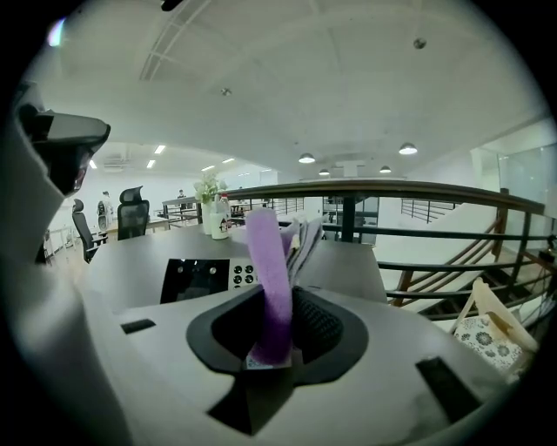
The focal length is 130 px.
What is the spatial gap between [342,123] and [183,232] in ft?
15.472

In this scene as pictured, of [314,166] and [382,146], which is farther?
[314,166]

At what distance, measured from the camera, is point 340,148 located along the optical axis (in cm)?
482.1

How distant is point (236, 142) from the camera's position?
3280 mm

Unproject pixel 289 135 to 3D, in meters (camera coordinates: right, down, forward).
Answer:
(0.357, -3.004, 4.199)

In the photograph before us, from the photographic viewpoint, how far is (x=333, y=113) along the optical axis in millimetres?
2934

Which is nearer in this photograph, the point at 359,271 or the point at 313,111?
the point at 359,271

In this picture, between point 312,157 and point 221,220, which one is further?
point 312,157

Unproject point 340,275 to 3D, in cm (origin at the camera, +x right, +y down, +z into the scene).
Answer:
(16.0, 14.4, 31.0)

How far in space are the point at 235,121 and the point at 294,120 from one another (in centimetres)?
174.6

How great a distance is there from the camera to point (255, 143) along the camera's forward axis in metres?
3.751

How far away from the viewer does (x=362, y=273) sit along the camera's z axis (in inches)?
12.05

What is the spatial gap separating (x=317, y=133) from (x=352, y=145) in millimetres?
1641

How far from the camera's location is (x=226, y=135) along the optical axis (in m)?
2.971

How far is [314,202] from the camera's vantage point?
25.236 ft

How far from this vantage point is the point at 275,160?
4838mm

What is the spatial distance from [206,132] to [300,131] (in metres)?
2.957
